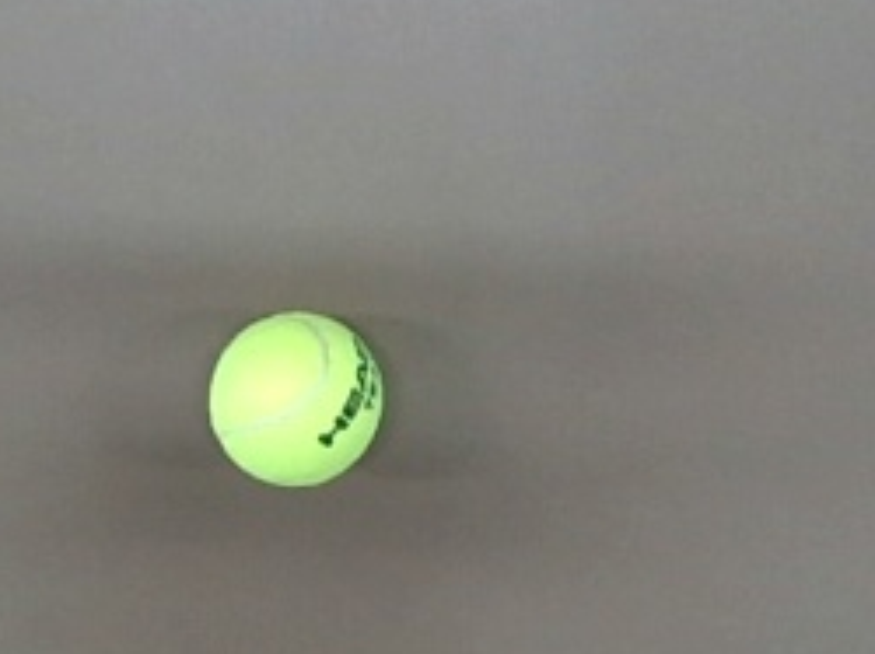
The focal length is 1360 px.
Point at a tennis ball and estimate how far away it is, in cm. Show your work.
Pixel: (299, 372)
Edge pixels: (295, 313), (295, 484)
Size in the image = 484 - 313 = 171 px
Actual size ~ 6.2 cm
Depth = focal length * actual size / size in the image = 1360 * 6.2 / 171 = 49.3 cm
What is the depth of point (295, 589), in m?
0.57
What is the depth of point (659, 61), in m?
0.52
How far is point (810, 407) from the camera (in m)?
0.55
